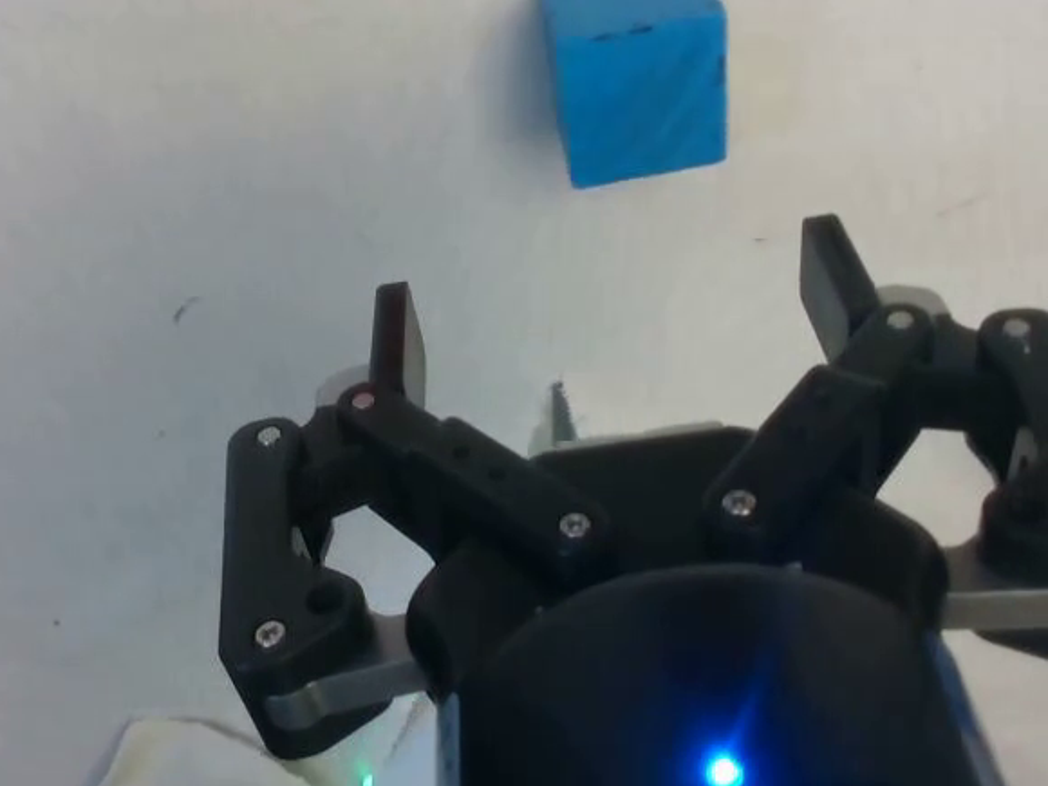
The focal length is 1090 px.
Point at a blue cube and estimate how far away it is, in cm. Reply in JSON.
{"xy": [633, 73], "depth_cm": 32.3}
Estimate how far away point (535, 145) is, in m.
0.393
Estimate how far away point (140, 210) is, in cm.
40.6
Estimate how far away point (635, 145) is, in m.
0.338
